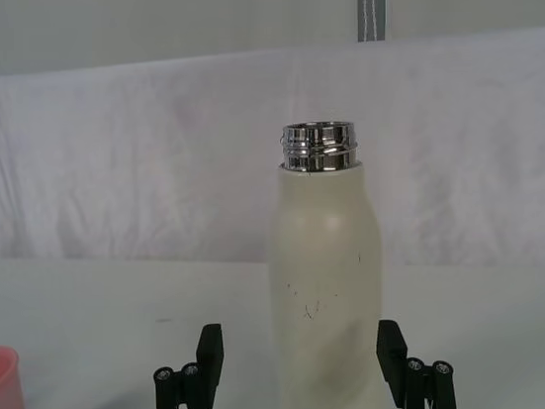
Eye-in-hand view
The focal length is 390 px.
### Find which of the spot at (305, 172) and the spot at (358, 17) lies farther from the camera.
the spot at (358, 17)

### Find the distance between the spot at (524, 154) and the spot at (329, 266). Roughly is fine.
477mm

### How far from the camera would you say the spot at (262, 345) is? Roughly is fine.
395mm

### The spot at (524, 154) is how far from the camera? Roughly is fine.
534mm

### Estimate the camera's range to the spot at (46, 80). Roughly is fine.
663mm

